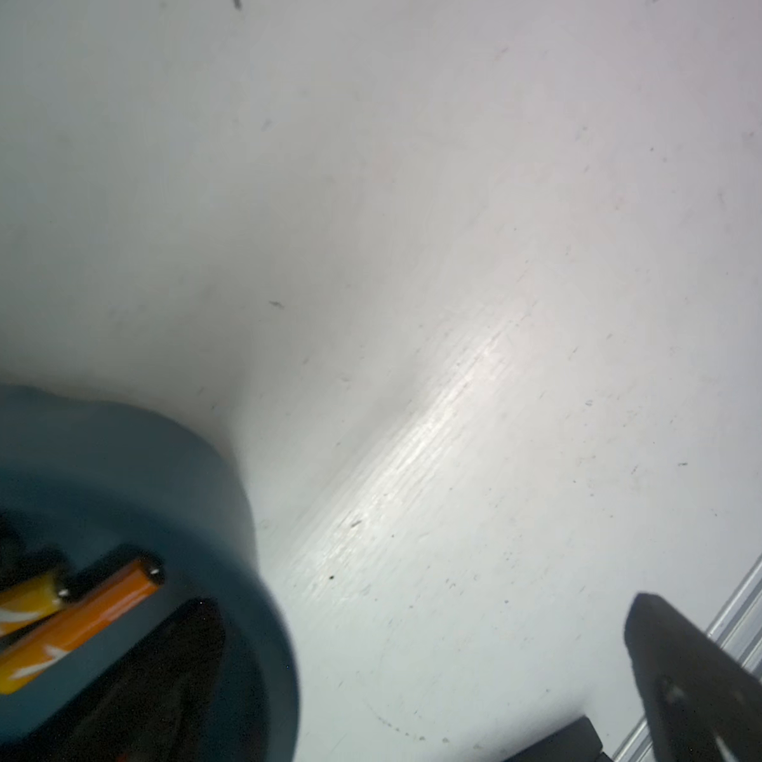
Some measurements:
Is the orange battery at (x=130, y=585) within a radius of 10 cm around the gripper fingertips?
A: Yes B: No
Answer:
A
